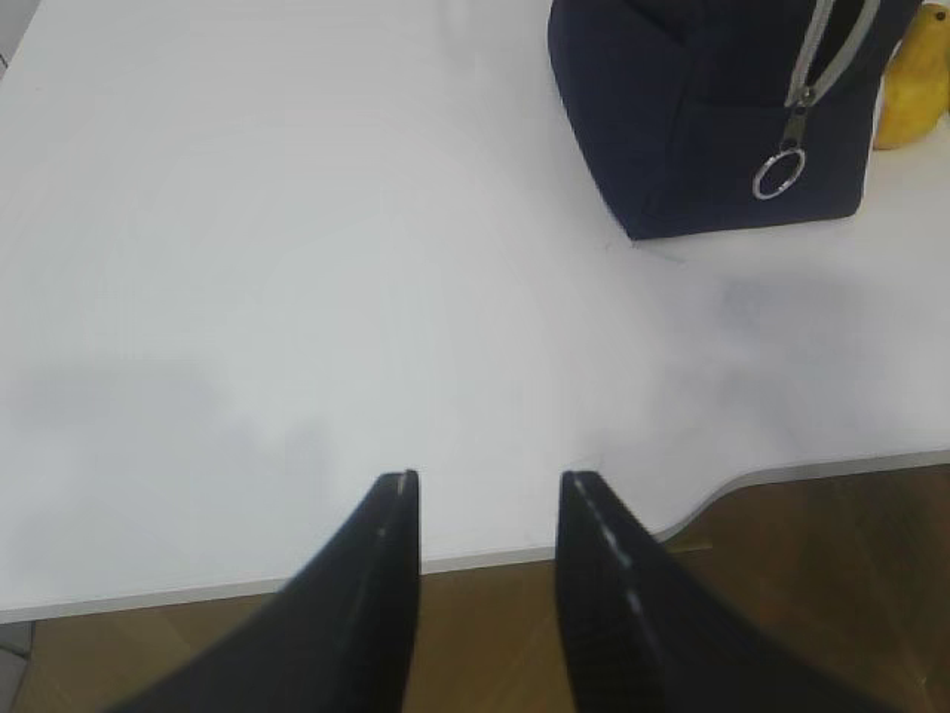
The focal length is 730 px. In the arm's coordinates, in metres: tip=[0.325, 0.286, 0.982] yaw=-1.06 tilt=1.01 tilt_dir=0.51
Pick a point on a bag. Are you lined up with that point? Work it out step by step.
Bag: pixel (713, 112)
Where the gripper would land if it went straight down: below the image
Gap right in the image ≈ 0.090 m
Gap up in the image ≈ 0.201 m
Image right, in the arm's axes = (cos(yaw), sin(yaw)) = (cos(-1.06), sin(-1.06)) = (0.489, -0.872)
Image up, in the arm's axes = (-sin(yaw), cos(yaw)) = (0.872, 0.489)
Move = gap right × image right + gap up × image up = 0.090 × (0.489, -0.872) + 0.201 × (0.872, 0.489) = (0.219, 0.020) m
Target = tip + move = (0.325, 0.286) + (0.219, 0.020) = (0.544, 0.306) m
Distance to move = √(0.219² + 0.020²) = 0.220 m
Lined up (within 0.02 m)? 0.220 ≥ 0.02, so no
